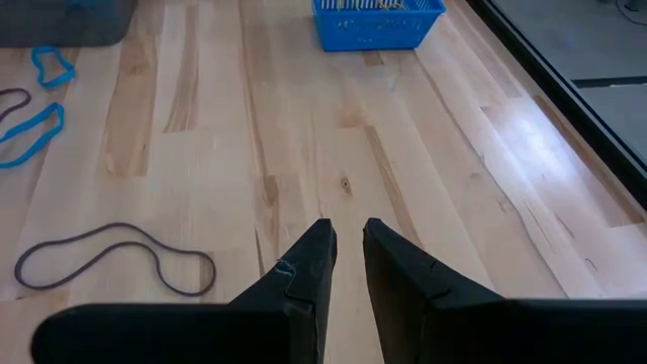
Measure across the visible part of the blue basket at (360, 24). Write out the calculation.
True span ≈ 13.6 cm
Opposite edges: (316, 25), (431, 25)
Span in the image = 431 − 316 = 115 px
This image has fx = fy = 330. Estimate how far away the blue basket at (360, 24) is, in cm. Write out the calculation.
Depth = focal length × true span / span in the image = 330 × 13.6 / 115 = 39.0 cm
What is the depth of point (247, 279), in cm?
24.2
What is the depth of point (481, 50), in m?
0.438
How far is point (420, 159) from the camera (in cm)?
32.2
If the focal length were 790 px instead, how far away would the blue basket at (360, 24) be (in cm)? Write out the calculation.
Depth = focal length × true span / span in the image = 790 × 13.6 / 115 = 93.4 cm
